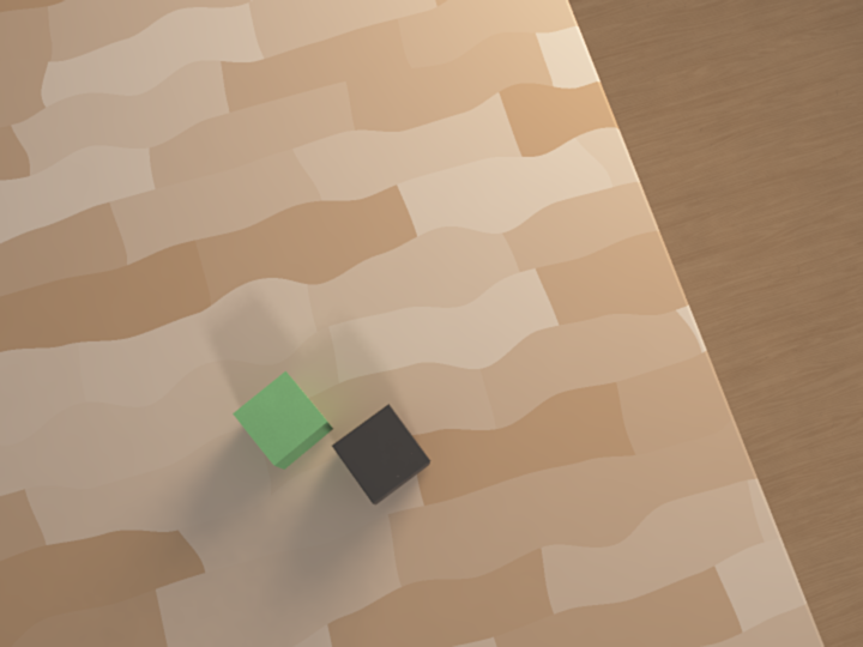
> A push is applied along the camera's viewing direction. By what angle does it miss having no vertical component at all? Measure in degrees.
77
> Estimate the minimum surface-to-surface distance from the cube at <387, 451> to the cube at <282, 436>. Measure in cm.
0.9
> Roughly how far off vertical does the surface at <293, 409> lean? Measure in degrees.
90
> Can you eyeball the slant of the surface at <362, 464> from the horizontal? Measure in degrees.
0
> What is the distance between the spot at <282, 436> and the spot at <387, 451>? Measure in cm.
4.5
